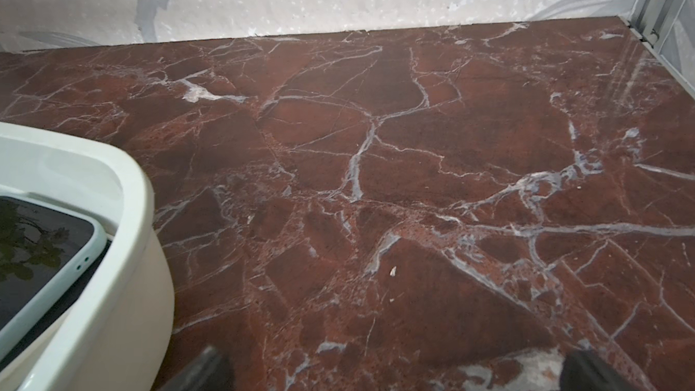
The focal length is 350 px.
[request] Move the end effector until it points at the white storage box at pixel (88,382) — how far in each direction, sideways and vertical? [cm] Roughly is fine.
[reply] 10 left, then 2 down
[request] Still short of the white storage box at pixel (88,382) after the jaws advance 2cm straight ahead? Return a boolean.
[reply] false
